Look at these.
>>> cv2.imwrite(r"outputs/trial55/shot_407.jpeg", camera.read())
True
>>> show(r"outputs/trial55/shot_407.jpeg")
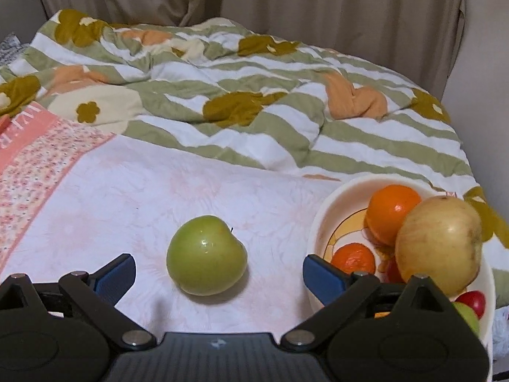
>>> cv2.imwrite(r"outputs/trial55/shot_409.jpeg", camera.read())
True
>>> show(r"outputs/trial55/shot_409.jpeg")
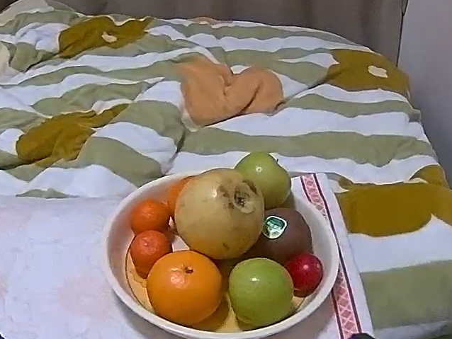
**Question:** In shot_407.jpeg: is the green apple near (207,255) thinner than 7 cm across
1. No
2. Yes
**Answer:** 2

